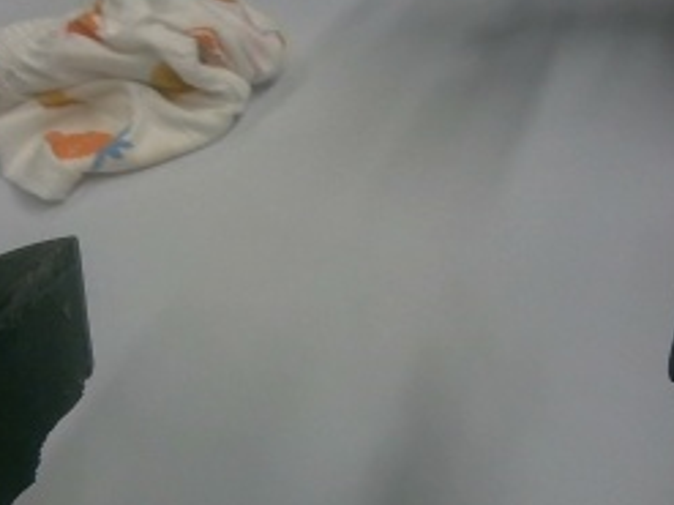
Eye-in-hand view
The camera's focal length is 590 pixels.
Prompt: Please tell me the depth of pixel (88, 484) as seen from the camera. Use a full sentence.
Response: From the lens, pixel (88, 484) is about 18 cm away.

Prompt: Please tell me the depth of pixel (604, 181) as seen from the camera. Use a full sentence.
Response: From the lens, pixel (604, 181) is about 28 cm away.

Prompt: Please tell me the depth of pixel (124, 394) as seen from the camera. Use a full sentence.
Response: From the lens, pixel (124, 394) is about 20 cm away.

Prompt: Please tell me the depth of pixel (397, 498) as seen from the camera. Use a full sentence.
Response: From the lens, pixel (397, 498) is about 19 cm away.

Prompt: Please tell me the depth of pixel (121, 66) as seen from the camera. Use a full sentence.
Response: From the lens, pixel (121, 66) is about 26 cm away.

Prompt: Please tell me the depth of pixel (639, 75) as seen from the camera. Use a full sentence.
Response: From the lens, pixel (639, 75) is about 34 cm away.

